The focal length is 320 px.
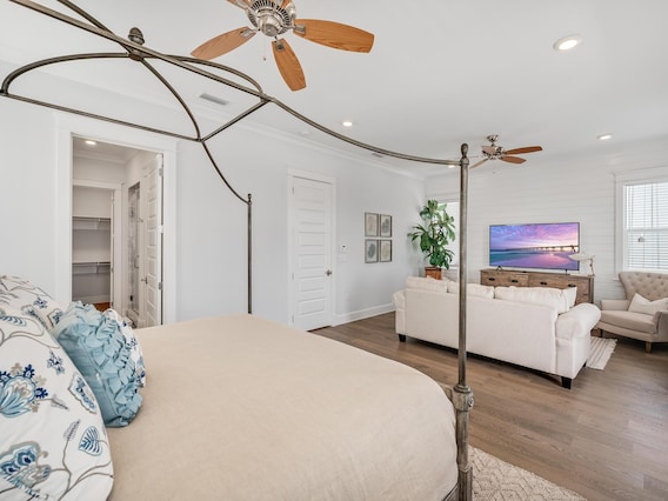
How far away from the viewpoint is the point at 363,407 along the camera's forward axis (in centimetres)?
111

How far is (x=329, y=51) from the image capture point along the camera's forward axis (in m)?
2.41

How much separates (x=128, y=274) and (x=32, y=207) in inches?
116

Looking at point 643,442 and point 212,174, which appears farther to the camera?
point 212,174

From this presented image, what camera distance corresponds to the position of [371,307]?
18.5 feet

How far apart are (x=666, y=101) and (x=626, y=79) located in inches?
36.4

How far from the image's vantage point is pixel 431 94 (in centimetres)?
314

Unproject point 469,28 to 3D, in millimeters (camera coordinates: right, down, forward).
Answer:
(940, -1527, 2158)

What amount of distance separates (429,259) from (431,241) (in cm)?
49

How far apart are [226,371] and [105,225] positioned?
6.21 m

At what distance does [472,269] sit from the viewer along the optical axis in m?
6.15

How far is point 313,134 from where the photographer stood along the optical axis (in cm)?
427

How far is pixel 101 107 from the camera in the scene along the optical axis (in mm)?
2899

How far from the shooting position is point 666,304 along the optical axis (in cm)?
377

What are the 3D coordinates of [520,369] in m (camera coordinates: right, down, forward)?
(1.90, 1.21, 3.17)

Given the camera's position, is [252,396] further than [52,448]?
Yes

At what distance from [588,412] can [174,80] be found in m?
4.42

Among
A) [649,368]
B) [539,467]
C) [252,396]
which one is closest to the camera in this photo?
[252,396]

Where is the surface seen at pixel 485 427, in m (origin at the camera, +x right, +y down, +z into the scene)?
(1.06, 1.24, 2.19)

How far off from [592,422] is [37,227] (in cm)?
446

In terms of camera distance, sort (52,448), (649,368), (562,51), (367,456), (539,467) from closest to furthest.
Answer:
1. (52,448)
2. (367,456)
3. (539,467)
4. (562,51)
5. (649,368)

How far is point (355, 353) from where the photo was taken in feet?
5.43

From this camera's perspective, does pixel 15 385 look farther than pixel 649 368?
No
